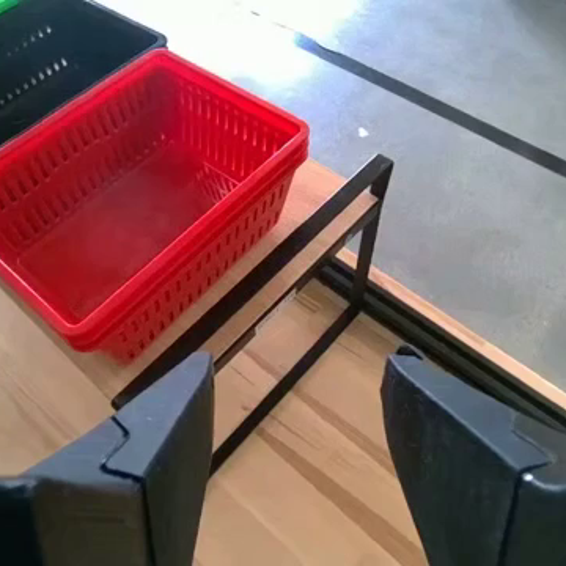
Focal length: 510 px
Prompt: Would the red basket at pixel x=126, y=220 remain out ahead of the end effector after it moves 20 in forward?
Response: Nope

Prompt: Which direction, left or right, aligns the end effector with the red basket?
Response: left

